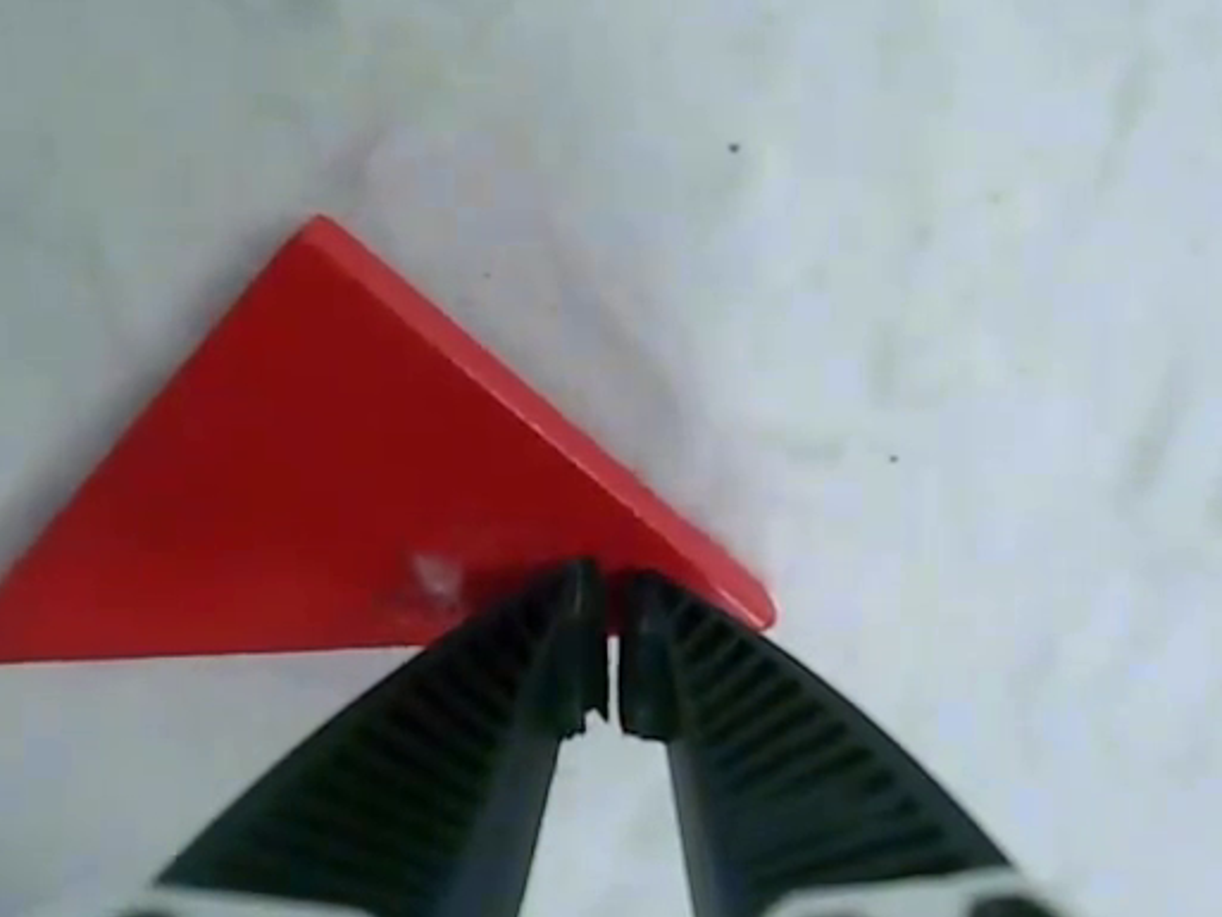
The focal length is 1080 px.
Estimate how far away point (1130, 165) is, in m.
0.117
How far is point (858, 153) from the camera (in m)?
0.116
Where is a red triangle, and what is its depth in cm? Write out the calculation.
Position in the image: (344, 477)
Opposite edges: (341, 230), (361, 647)
Apparent size = sqrt((361 - 341)^2 + (647 - 230)^2) = 417 px
Physical size: about 4.9 cm
Distance = focal length * physical size / apparent size = 1080 * 4.9 / 417 = 12.7 cm
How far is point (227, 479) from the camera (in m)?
0.120
